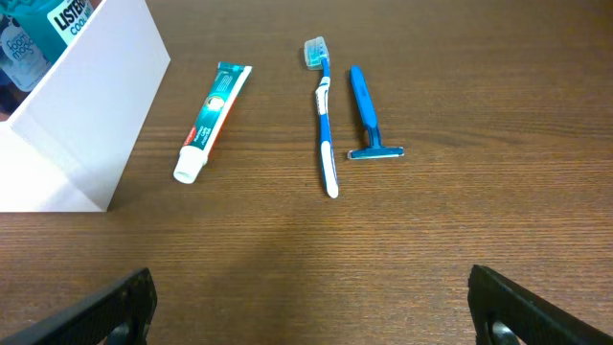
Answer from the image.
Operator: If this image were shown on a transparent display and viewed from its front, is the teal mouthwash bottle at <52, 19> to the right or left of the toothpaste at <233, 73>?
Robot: left
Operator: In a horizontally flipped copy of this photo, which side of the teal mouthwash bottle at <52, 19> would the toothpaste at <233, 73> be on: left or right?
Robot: left
